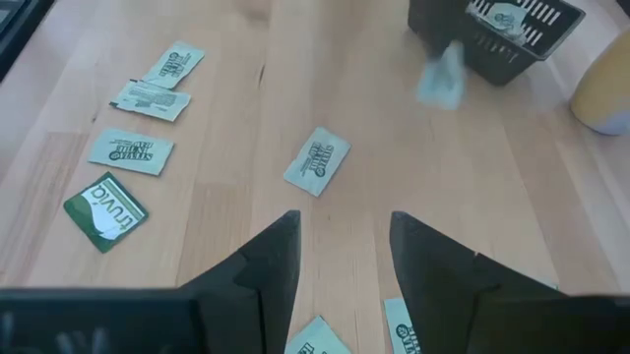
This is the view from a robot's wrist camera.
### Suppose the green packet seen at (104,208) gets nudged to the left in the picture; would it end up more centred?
no

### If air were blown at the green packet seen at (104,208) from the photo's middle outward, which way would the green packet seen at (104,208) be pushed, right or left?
left

